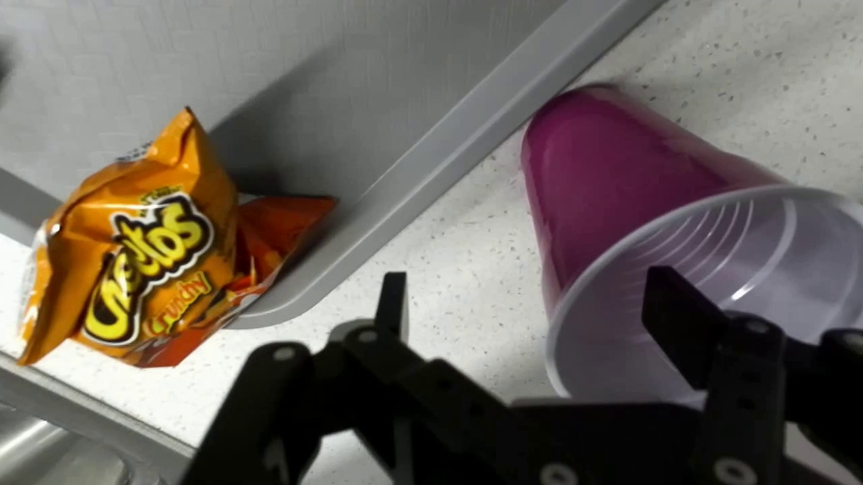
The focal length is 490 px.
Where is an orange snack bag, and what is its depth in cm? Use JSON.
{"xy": [147, 263], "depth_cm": 16.5}
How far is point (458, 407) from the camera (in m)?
0.09
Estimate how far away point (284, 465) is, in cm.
9.0
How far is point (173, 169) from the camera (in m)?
0.16
